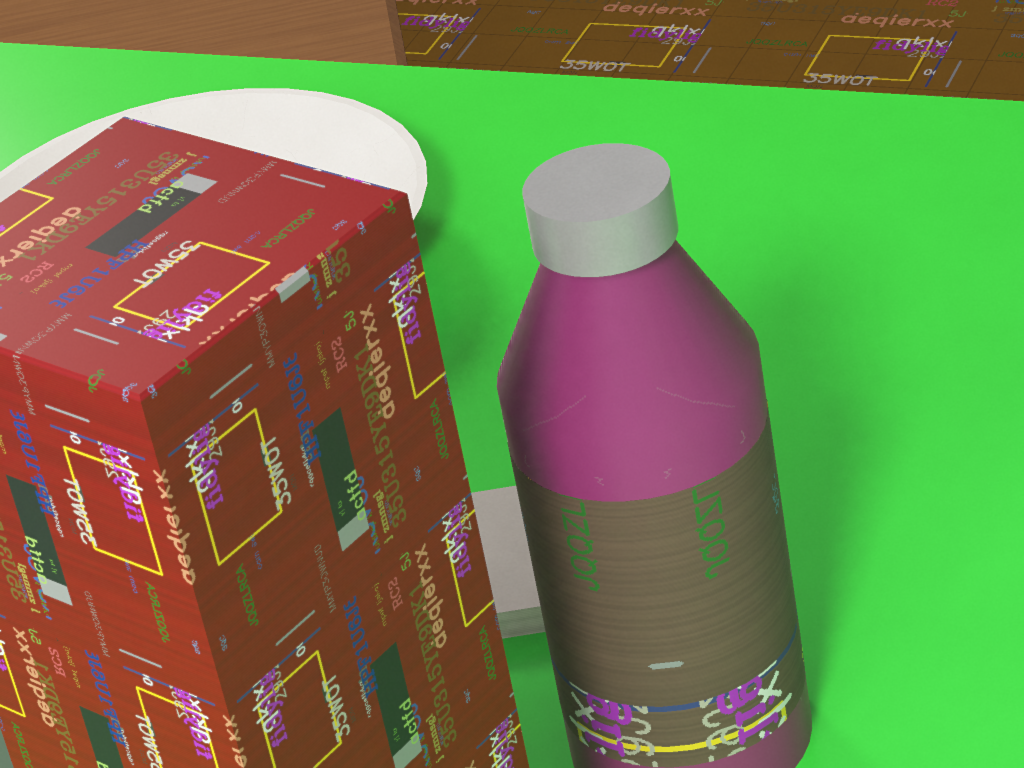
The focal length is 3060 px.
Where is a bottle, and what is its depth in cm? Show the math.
Location: (649, 483)
Edges: (516, 483), (773, 444)
Size in pixels = √((773 - 516)² + (483 - 444)²) = 260 px
Actual size ≈ 5.5 cm
Distance from the camera = focal length × actual size / size in pixels = 3060 × 5.5 / 260 = 64.7 cm
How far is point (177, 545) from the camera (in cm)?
51.0
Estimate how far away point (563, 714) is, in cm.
68.4
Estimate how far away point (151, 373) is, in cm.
49.7
